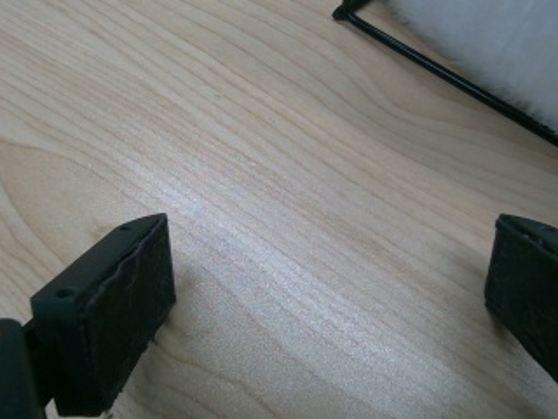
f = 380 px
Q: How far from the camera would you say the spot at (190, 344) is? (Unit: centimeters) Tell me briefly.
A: 9.5 centimeters from the camera.
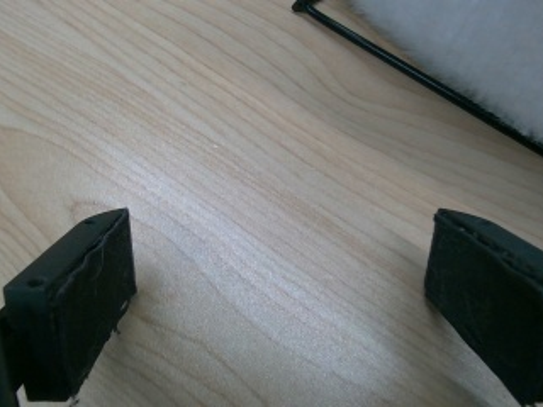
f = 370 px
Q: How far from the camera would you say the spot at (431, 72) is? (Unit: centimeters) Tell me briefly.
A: 13.9 centimeters from the camera.
